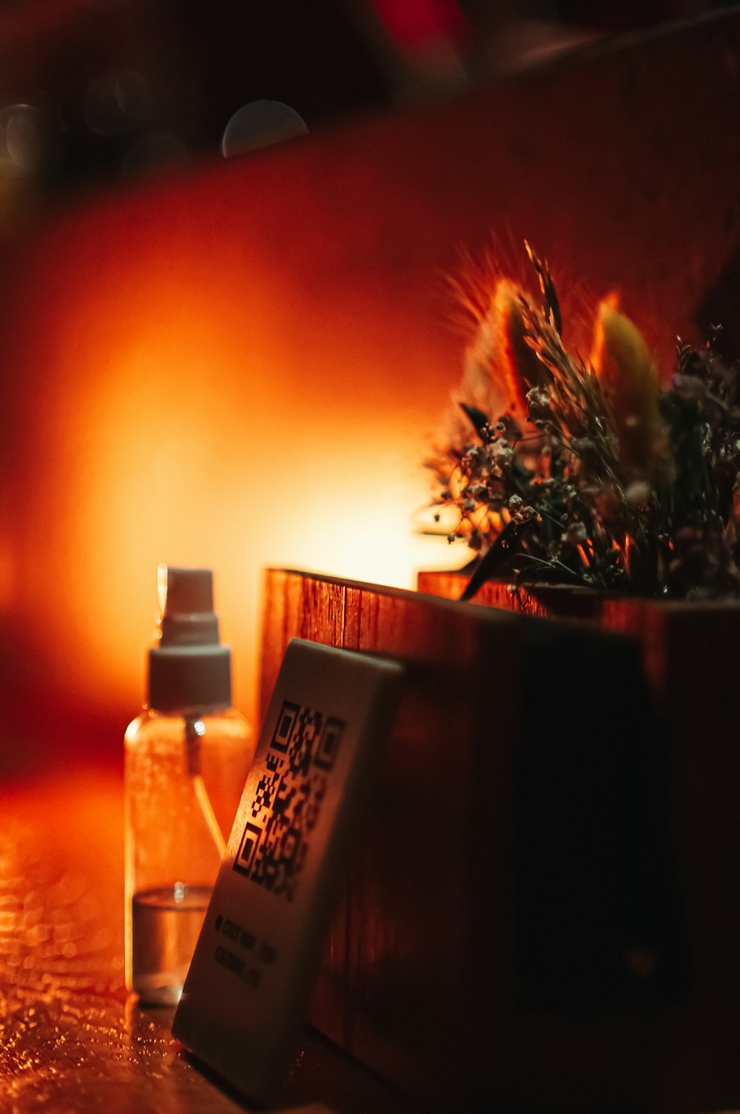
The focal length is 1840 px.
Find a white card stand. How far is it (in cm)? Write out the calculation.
Position in the image: (283, 863)
Edges: (223, 1078), (347, 653)
Apparent span = √((347 - 223)² + (1078 - 653)²) = 443 px
True span ≈ 12.3 cm
Depth = focal length × true span / apparent span = 1840 × 12.3 / 443 = 51.1 cm
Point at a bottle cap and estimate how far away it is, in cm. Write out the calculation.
Position in the image: (187, 645)
Edges: (184, 568), (191, 711)
Apparent span = √((191 - 184)² + (711 - 568)²) = 143 px
True span ≈ 4.6 cm
Depth = focal length × true span / apparent span = 1840 × 4.6 / 143 = 59.2 cm
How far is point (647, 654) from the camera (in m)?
0.479
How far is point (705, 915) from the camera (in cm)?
48.4
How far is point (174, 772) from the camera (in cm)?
64.7
